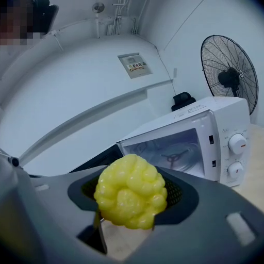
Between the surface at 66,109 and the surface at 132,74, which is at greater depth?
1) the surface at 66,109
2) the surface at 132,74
2
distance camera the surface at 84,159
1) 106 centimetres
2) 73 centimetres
1
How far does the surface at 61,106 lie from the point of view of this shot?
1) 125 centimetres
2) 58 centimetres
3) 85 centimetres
3
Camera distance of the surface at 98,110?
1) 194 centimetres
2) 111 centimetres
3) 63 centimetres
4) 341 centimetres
2
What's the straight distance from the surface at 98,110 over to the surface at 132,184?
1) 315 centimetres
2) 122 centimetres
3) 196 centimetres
2
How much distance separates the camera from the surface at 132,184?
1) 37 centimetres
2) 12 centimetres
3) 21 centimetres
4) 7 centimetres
4
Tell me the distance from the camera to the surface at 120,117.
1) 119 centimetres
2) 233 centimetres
1
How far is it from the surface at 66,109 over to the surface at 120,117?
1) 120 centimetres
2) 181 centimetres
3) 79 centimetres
3
